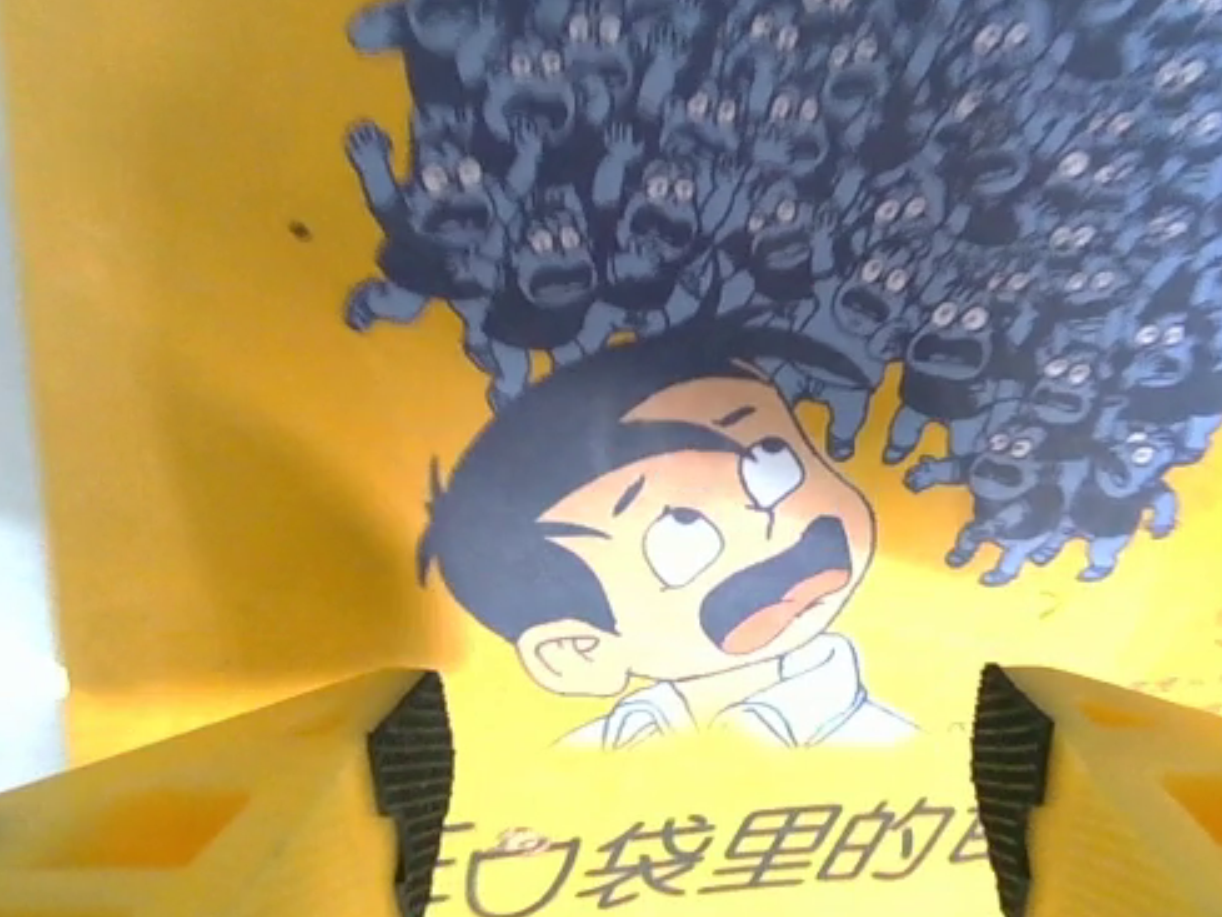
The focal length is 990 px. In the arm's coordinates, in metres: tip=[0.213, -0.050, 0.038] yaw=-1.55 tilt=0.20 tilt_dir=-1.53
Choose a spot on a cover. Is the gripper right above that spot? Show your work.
Cover: pixel (221, 253)
Where the gripper would land: (684, 617)
Gap right in the picture ≈ -0.038 m
Gap up in the picture ≈ 0.045 m
Picture right, in the arm's axes = (cos(yaw), sin(yaw)) = (cos(-1.55), sin(-1.55)) = (0.021, -1.000)
Picture up, in the arm's axes = (-sin(yaw), cos(yaw)) = (1.000, 0.021)
Move = gap right × picture right + gap up × picture up = -0.038 × (0.021, -1.000) + 0.045 × (1.000, 0.021) = (0.044, 0.039) m
Target = tip + move = (0.213, -0.050) + (0.044, 0.039) = (0.257, -0.011) m
Length of the move = √(0.044² + 0.039²) = 0.059 m
Lined up (within 0.02 m)? 0.059 ≥ 0.02, so no
